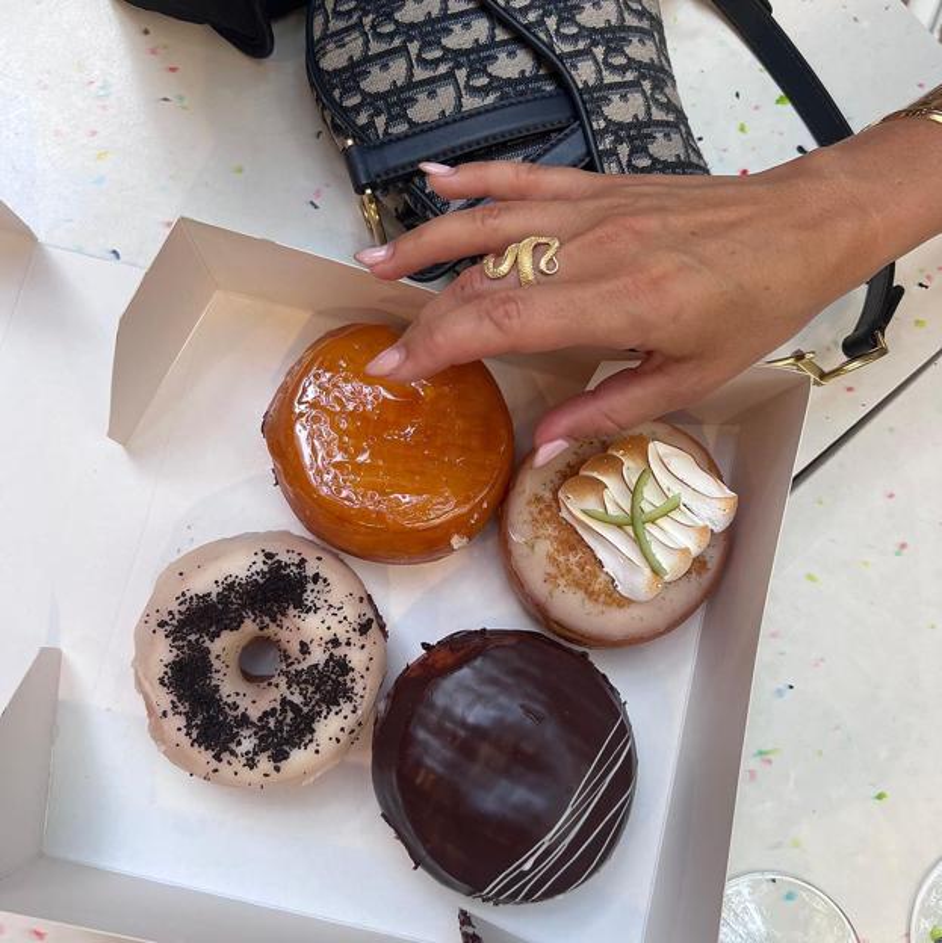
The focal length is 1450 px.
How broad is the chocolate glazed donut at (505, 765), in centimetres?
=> 9.3
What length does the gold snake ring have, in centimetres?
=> 2.5
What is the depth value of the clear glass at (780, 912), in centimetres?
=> 55.1
